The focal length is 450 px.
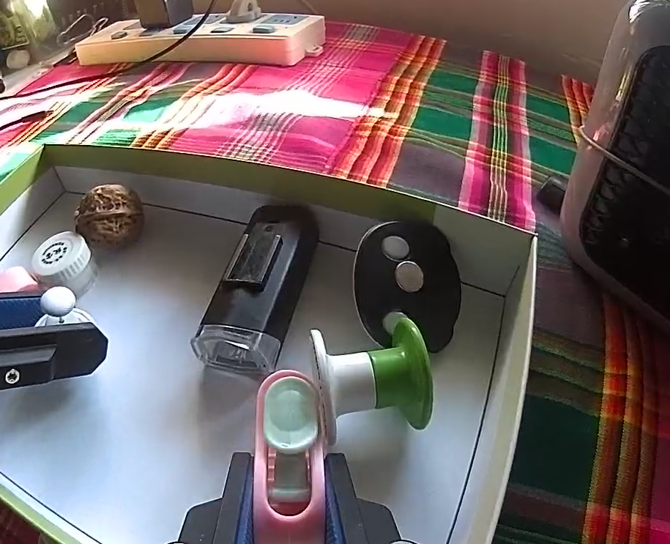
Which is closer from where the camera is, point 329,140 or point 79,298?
point 79,298

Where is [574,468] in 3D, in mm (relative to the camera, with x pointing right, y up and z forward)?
(84, -62, 128)

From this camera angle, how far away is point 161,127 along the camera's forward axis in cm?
26.8

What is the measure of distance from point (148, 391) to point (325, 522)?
0.082 metres

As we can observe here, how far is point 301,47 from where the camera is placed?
33.9cm

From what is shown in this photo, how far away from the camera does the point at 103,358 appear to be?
139 mm

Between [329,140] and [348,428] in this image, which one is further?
[329,140]

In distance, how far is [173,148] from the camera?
9.80 inches

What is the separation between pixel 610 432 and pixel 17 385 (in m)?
0.200

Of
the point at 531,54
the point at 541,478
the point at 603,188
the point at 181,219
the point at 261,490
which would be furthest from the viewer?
the point at 531,54

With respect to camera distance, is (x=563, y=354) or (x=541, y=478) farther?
(x=563, y=354)

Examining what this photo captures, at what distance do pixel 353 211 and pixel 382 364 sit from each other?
0.070 m

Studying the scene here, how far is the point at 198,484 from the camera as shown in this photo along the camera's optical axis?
0.122 metres

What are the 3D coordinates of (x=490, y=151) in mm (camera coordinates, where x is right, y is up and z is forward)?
(93, 74, 253)

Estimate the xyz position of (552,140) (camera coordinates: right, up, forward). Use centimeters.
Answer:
(14.8, 9.4, 27.3)

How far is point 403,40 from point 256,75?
0.156m

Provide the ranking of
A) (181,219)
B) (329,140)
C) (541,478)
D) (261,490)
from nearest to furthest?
(261,490) < (541,478) < (181,219) < (329,140)

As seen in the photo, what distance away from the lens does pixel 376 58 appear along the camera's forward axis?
34.9 centimetres

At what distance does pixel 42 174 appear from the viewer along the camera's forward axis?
205 mm

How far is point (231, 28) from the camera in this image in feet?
1.119

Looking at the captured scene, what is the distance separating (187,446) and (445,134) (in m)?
0.226

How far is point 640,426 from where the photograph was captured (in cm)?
13.6

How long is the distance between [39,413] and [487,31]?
0.510 m
